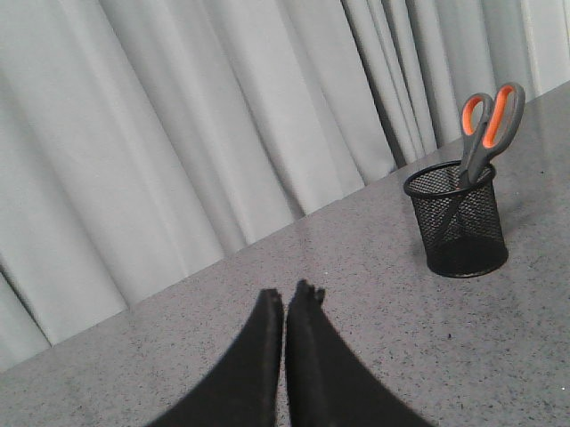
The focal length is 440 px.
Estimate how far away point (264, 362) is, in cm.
7.8
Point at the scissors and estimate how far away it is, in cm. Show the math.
Pixel: (482, 142)
Edges: (462, 134), (513, 136)
Apparent span = √((513 − 462)² + (136 − 134)²) = 51 px
True span ≈ 5.4 cm
Distance = focal length × true span ÷ apparent span = 440 × 5.4 ÷ 51 = 46.6 cm
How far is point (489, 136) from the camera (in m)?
0.44
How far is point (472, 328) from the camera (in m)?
0.38
